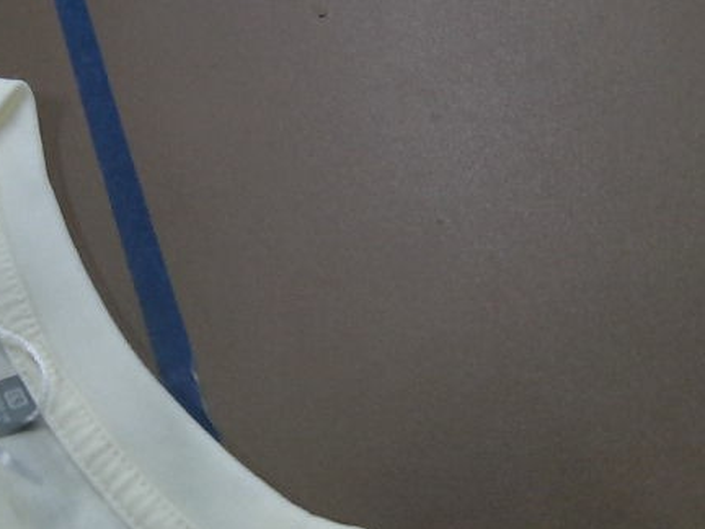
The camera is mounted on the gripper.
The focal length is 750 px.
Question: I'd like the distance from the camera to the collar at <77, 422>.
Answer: 190 millimetres

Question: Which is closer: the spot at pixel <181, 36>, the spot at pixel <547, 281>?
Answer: the spot at pixel <547, 281>

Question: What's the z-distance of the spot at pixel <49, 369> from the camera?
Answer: 197 millimetres

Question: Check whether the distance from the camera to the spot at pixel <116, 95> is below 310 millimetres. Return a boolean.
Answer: true

